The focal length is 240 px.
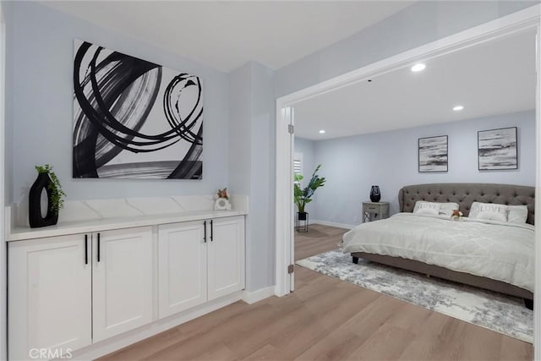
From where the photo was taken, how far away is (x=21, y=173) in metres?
1.67

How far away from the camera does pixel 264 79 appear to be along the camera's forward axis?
2.65 metres

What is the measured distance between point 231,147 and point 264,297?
65.3 inches

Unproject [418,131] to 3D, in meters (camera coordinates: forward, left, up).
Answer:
(5.32, -3.23, 1.07)

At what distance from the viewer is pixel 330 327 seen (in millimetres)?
2061

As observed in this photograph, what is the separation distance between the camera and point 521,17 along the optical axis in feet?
4.24

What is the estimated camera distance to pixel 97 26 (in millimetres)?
2000

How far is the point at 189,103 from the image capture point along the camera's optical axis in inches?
98.3

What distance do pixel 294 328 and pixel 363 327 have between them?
22.8 inches

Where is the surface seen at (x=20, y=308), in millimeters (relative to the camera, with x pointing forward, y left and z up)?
(1408, 1438, -735)

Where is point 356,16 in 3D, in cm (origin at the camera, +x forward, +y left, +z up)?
(186, -65, 125)

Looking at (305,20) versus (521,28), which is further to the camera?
(305,20)

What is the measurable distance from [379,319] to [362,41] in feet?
7.88

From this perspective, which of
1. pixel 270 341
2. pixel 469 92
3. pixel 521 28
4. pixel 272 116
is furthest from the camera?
pixel 469 92

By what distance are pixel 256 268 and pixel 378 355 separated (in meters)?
1.27

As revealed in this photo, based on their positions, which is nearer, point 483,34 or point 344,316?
point 483,34

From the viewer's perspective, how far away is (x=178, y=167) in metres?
2.42

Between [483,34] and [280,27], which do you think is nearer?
[483,34]

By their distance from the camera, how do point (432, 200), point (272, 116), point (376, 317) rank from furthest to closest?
point (432, 200)
point (272, 116)
point (376, 317)

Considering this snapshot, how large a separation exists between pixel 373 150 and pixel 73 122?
19.0 ft

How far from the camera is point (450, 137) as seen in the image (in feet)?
16.1

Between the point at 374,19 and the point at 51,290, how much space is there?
2908 mm

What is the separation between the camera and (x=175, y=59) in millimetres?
2428
